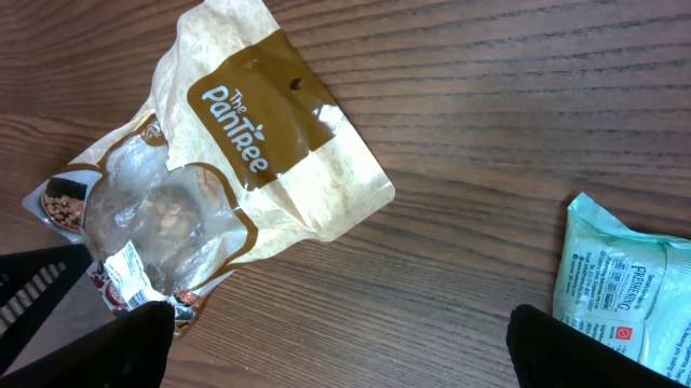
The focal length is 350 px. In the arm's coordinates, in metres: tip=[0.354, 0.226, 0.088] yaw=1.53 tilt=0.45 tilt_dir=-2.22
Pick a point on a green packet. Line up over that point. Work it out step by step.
Green packet: at (622, 290)
Going straight down, the gripper lands at: (411, 230)
Offset right in the picture: about 0.084 m
Offset up in the picture: about -0.008 m
Picture right, in the arm's axes = (cos(yaw), sin(yaw)) = (cos(1.53), sin(1.53)) = (0.041, 0.999)
Picture up, in the arm's axes = (-sin(yaw), cos(yaw)) = (-0.999, 0.041)
Move = offset right * picture right + offset up * picture up = 0.084 * (0.041, 0.999) + (-0.008) * (-0.999, 0.041) = (0.011, 0.084) m
New position = tip + move = (0.354, 0.226) + (0.011, 0.084) = (0.365, 0.310) m
Distance to move = sqrt(0.011^2 + 0.084^2) = 0.085 m
Lined up before the move (within 0.02 m)? 0.085 >= 0.02, so no
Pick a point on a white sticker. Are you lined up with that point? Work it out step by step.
White sticker: at (123, 264)
Going straight down, the gripper lands at: (411, 230)
Offset right in the picture: about -0.189 m
Offset up in the picture: about -0.040 m
Picture right, in the arm's axes = (cos(yaw), sin(yaw)) = (cos(1.53), sin(1.53)) = (0.041, 0.999)
Picture up, in the arm's axes = (-sin(yaw), cos(yaw)) = (-0.999, 0.041)
Move = offset right * picture right + offset up * picture up = -0.189 * (0.041, 0.999) + (-0.040) * (-0.999, 0.041) = (0.032, -0.190) m
New position = tip + move = (0.354, 0.226) + (0.032, -0.190) = (0.386, 0.036) m
Distance to move = sqrt(0.032^2 + (-0.190)^2) = 0.193 m
Lined up (within 0.02 m)? 0.193 >= 0.02, so no
